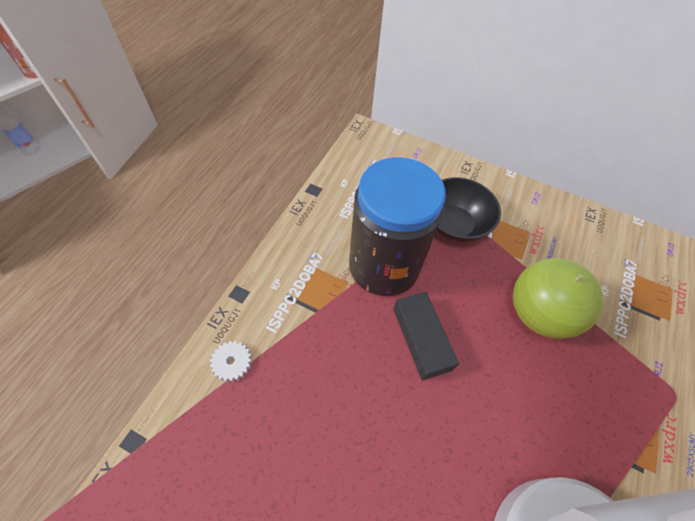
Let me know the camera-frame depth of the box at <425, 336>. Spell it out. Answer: forty centimetres
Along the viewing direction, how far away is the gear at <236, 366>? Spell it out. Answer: forty centimetres
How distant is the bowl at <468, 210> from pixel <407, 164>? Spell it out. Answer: eighteen centimetres
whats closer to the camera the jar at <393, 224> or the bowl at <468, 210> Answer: the jar
